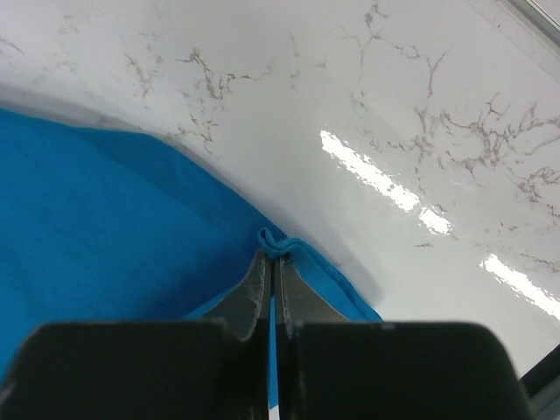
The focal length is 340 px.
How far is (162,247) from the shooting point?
7.08 inches

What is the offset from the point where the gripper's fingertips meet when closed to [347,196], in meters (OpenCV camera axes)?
(0.037, -0.028, 0.024)

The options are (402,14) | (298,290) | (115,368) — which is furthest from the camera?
(402,14)

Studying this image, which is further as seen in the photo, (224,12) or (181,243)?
(181,243)

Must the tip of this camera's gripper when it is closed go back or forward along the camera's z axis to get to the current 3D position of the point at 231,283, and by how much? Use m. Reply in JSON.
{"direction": "forward", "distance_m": 0.036}

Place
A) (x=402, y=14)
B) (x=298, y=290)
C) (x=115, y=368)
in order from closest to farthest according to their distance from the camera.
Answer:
(x=115, y=368) < (x=298, y=290) < (x=402, y=14)

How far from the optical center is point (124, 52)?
157mm

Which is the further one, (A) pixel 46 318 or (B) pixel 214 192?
(A) pixel 46 318

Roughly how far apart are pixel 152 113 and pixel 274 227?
8.1 centimetres

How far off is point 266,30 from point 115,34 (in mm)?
69

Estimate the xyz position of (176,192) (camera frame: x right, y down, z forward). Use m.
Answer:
(-0.051, -0.009, 0.170)

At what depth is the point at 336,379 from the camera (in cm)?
3.1

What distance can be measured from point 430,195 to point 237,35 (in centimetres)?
12.1

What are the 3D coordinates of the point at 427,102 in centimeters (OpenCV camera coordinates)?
(7.0, -5.1, 16.0)

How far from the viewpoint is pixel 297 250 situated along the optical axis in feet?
0.53

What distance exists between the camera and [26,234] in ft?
0.59

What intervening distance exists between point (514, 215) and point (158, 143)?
183mm

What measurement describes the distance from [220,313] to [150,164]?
10.7 centimetres

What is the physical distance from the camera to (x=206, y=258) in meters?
0.18

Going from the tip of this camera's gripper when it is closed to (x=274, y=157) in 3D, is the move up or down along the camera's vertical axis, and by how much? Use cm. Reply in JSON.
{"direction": "up", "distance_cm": 4.7}

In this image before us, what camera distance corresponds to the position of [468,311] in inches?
7.48

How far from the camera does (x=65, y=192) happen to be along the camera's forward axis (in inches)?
6.79

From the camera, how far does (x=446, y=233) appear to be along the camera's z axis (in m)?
0.18

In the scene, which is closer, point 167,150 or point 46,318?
point 167,150

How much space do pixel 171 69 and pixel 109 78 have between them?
0.03m

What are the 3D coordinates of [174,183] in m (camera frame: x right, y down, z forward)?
(-0.051, -0.014, 0.168)

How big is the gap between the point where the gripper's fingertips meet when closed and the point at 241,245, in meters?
0.03
